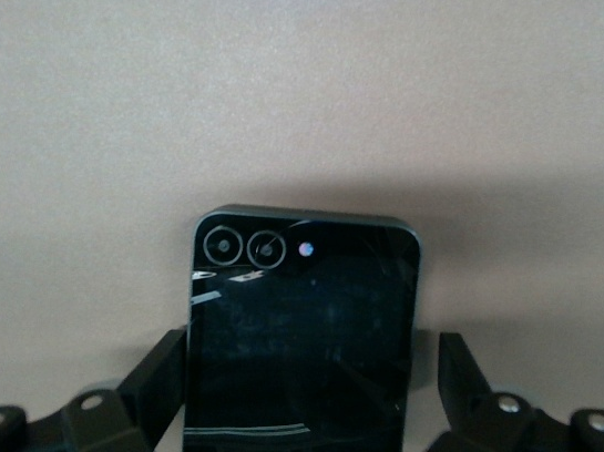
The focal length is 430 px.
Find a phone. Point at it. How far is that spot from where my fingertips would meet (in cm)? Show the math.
Where the fingertips would meet: pixel (319, 343), depth ≈ 16.4 cm
Phone: pixel (304, 296), depth ≈ 13.1 cm
Ahead = object depth − fingertip depth = 13.1 − 16.4 = -3.3 cm
Right of the fingertips ≈ -0.2 cm
Down from the fingertips ≈ -2.7 cm
Straight-line distance = √(ahead² + right² + down²) = √((-3.3)² + (-0.2)² + (-2.7)²) = 4.3 cm
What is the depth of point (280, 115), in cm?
14.3
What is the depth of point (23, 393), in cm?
15.0
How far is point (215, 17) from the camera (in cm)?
14.0
